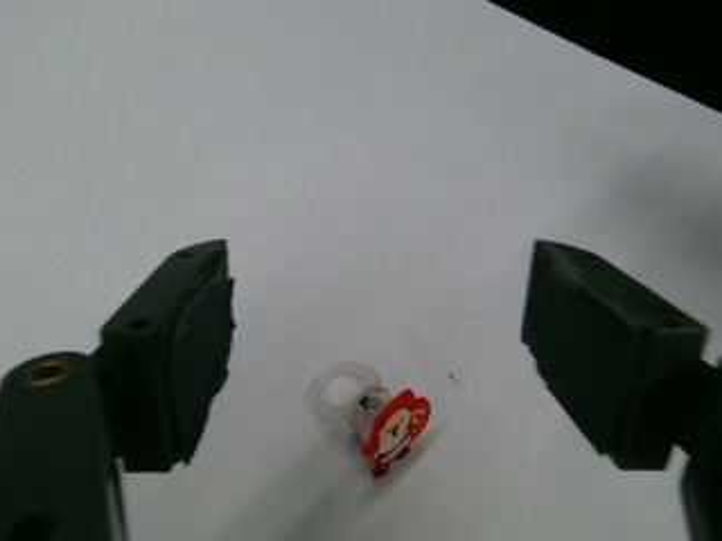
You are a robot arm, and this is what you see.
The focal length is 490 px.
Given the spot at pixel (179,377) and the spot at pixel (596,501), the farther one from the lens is the spot at pixel (596,501).
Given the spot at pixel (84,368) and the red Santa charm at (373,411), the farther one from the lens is the red Santa charm at (373,411).
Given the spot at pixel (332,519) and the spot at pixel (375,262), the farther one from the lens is the spot at pixel (375,262).
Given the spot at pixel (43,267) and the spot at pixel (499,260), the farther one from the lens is the spot at pixel (499,260).
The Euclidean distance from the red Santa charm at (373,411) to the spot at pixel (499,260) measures 9 cm.
